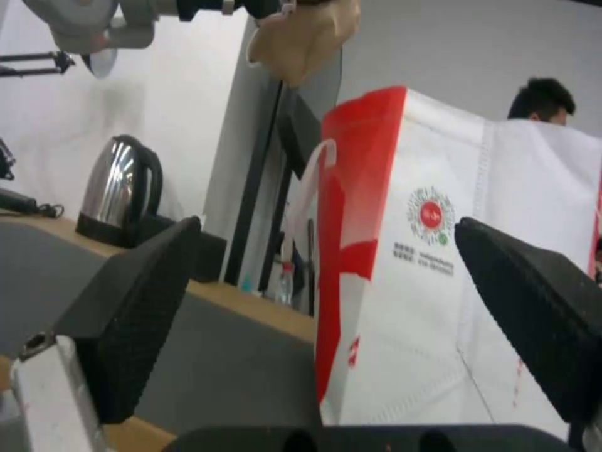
(1) I'd like the distance from the camera to the bag at 451,263. Answer in a sentence.
Solution: I'd estimate 30.3 cm.
(2) I'd like the distance from the camera to the spot at pixel 350,142. Answer in a sentence.
Solution: I'd estimate 35.0 cm.
(3) I'd like the distance from the camera to the spot at pixel 228,236. Answer in a sentence.
Solution: I'd estimate 117.2 cm.
(4) I'd like the distance from the camera to the spot at pixel 439,19. Answer in a sentence.
Solution: I'd estimate 278.4 cm.
(5) I'd like the distance from the camera to the spot at pixel 424,85. Answer in a sentence.
Solution: I'd estimate 276.3 cm.
